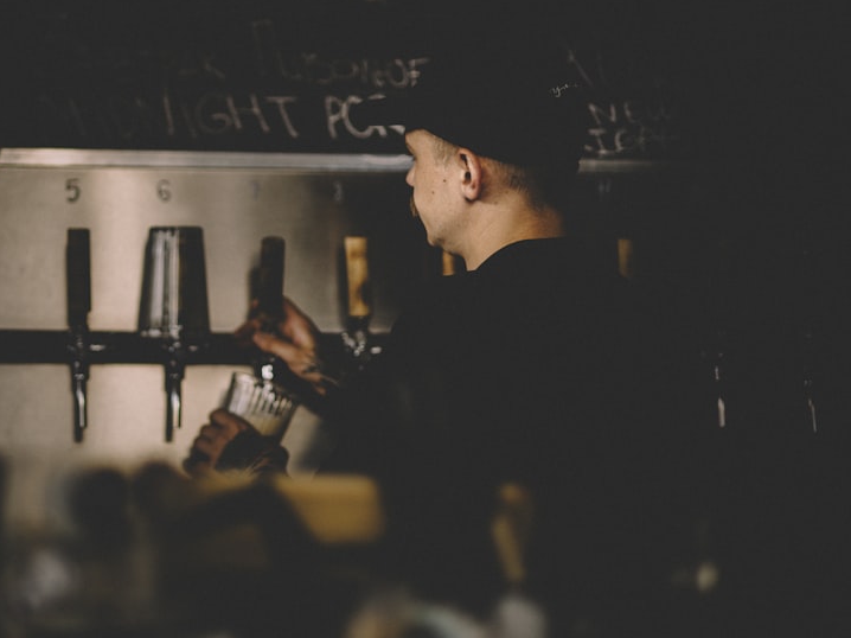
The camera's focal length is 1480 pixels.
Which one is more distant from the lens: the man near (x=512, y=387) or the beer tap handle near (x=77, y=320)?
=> the beer tap handle
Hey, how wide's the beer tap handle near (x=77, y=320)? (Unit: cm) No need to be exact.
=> 3 centimeters
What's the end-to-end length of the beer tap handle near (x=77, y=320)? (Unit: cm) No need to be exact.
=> 36 centimeters
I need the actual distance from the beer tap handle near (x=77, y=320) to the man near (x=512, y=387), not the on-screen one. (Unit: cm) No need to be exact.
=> 98 centimeters
